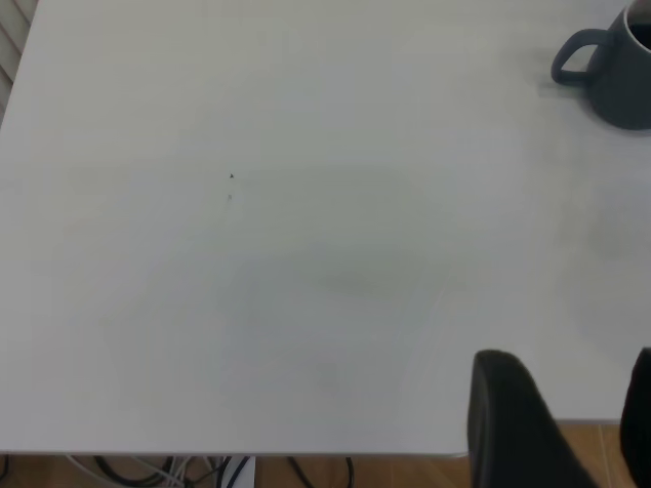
<question>So which is further, the surface at (214, 83) or the surface at (611, 32)?</question>
<answer>The surface at (214, 83), I'd say.</answer>
<question>Find the distance between the grey cup located at (618, 75) and the camera.</question>
<answer>Somewhere near 514 millimetres.</answer>
<question>Are the camera and the surface at (529, 336) separated by more than 1000 millimetres? Reply YES or NO.</question>
<answer>NO</answer>
<question>Less than 200 millimetres between the lens and the surface at (407, 356)? Reply YES or NO.</question>
<answer>NO</answer>
<question>If I'm looking through this camera, how far away is the surface at (68, 258)?</question>
<answer>Depth: 513 millimetres.</answer>
<question>Guess how far the surface at (418, 191) is from the lens.</question>
<answer>About 530 millimetres from the camera.</answer>
<question>How far does the surface at (216, 297) lie from the point of view of this shot?</question>
<answer>Depth: 494 millimetres.</answer>
